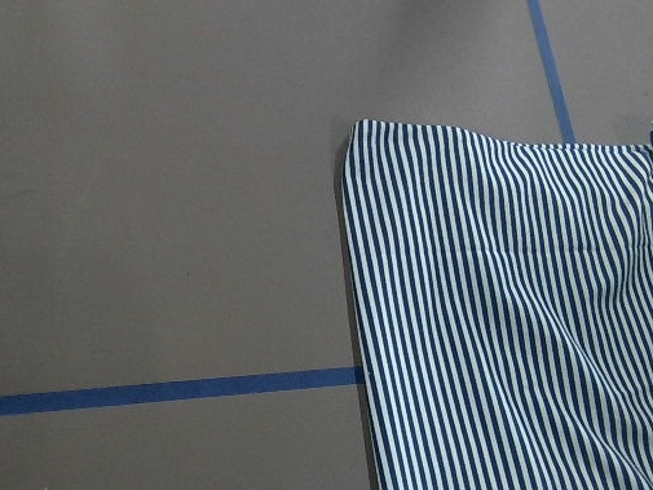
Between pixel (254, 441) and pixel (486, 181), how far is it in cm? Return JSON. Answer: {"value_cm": 22.0}
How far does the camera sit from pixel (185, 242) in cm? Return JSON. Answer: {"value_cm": 35.1}
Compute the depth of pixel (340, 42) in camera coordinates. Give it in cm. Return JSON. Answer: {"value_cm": 41.9}
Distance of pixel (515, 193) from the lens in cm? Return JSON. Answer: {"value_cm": 39.8}
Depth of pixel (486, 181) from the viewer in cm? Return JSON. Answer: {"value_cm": 39.8}
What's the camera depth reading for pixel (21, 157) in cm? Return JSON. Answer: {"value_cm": 35.0}
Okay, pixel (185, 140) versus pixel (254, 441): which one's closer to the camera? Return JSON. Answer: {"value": "pixel (254, 441)"}
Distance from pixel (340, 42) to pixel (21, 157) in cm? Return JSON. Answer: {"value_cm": 21.8}
